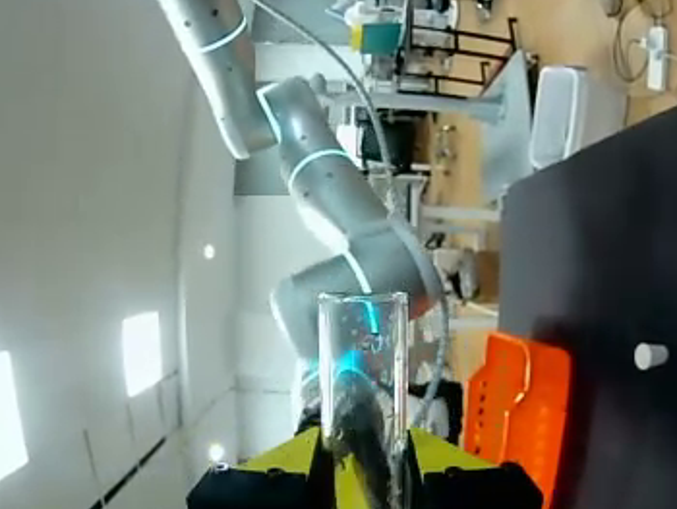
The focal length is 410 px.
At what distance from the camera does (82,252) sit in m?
2.204

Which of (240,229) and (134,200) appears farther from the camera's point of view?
(240,229)

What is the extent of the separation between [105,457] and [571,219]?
2943 millimetres

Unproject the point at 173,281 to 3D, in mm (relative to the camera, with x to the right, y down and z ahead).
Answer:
(-1585, 244, 3713)

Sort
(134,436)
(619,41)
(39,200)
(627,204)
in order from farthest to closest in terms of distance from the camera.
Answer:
(134,436)
(39,200)
(619,41)
(627,204)

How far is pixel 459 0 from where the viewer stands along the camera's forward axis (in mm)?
3410

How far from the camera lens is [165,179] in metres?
3.451

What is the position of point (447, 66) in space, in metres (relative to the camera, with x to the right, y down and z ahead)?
(1.133, -2.014, 3.948)

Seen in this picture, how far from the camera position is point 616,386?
327mm

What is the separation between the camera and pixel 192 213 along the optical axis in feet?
13.001

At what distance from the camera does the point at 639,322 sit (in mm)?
302

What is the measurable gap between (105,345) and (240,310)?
2.930 m

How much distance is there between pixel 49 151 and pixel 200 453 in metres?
3.362

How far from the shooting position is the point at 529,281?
0.560 meters

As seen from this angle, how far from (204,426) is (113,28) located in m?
3.905

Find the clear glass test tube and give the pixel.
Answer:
(362, 366)

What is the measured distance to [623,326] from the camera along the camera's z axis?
1.073 feet

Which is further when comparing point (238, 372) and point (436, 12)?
point (238, 372)
